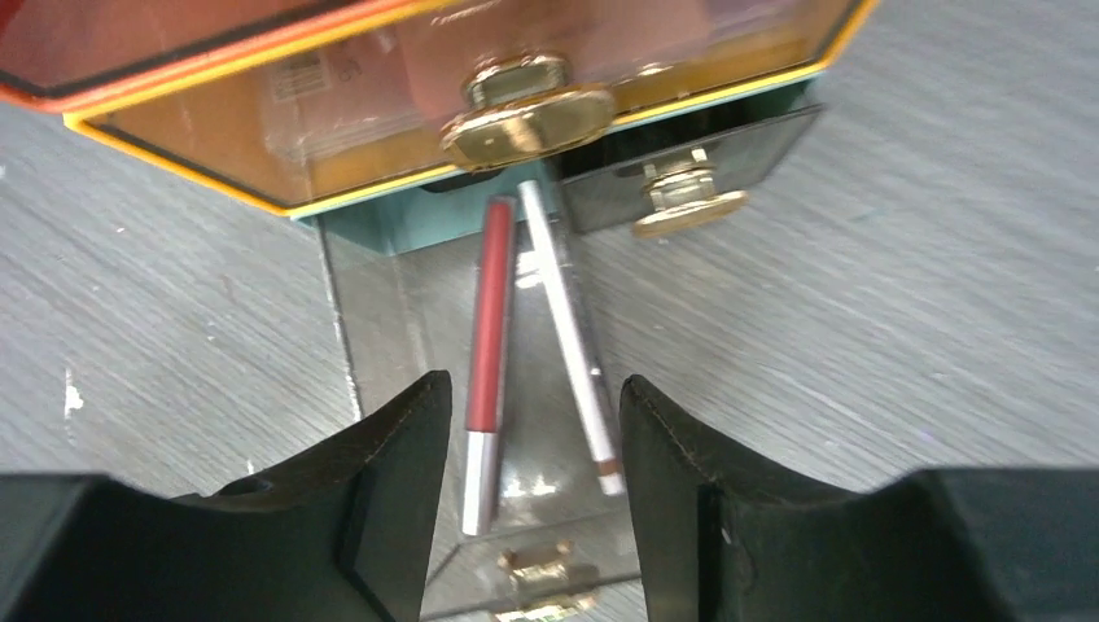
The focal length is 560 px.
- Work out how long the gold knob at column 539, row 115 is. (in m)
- The estimate for the length of the gold knob at column 539, row 115 is 0.034 meters.
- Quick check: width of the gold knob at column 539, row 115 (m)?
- Measured across, the gold knob at column 539, row 115 comes to 0.022 meters.
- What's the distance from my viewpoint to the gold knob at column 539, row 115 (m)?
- The distance between the camera and the gold knob at column 539, row 115 comes out to 0.116 meters.
